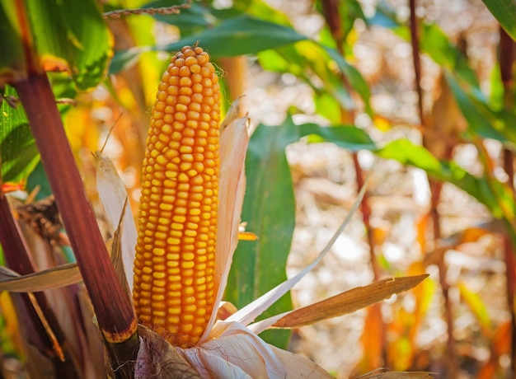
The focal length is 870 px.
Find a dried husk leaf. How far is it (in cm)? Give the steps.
Location: (229, 203)
Endpoints: (204, 340), (241, 118)
Span in the image = √((241 − 204)² + (340 − 118)²) = 225 px
Physical span ≈ 14.4 cm
Distance = focal length × physical span / span in the image = 870 × 14.4 / 225 = 55.7 cm
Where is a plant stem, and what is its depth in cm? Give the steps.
Location: (76, 212)
Endpoints: (29, 76), (133, 353)
Span in the image = √((133 − 29)² + (353 − 76)²) = 296 px
Physical span ≈ 15.1 cm
Distance = focal length × physical span / span in the image = 870 × 15.1 / 296 = 44.4 cm
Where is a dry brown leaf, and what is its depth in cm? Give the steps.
Location: (348, 301)
Endpoints: (274, 326), (427, 275)
Span in the image = √((427 − 274)² + (326 − 275)²) = 161 px
Physical span ≈ 9.8 cm
Distance = focal length × physical span / span in the image = 870 × 9.8 / 161 = 53.0 cm
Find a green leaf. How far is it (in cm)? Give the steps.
Location: (265, 221)
Endpoints: (269, 341), (274, 127)
Span in the image = √((274 − 269)² + (341 − 127)²) = 214 px
Physical span ≈ 17.2 cm
Distance = focal length × physical span / span in the image = 870 × 17.2 / 214 = 69.9 cm
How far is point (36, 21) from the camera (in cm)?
43.7
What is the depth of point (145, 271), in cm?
51.9
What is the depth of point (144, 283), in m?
0.522
